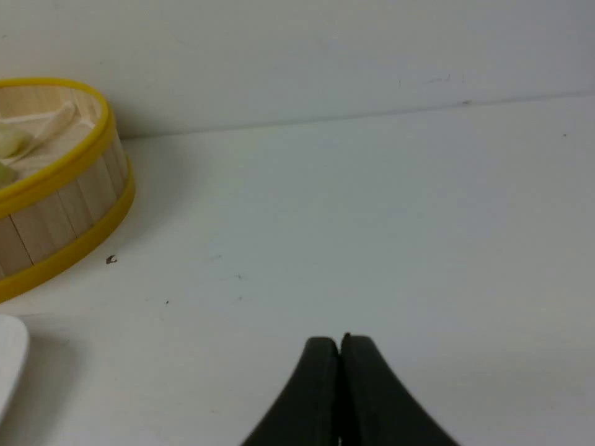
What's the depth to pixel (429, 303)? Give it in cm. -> 33.0 centimetres
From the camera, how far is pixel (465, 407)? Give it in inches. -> 10.7 inches
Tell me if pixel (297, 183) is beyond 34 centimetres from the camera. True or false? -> true
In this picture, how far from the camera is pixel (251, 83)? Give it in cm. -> 54.4 centimetres
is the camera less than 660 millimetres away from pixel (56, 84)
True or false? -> true
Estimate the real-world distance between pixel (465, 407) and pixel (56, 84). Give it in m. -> 0.442 metres
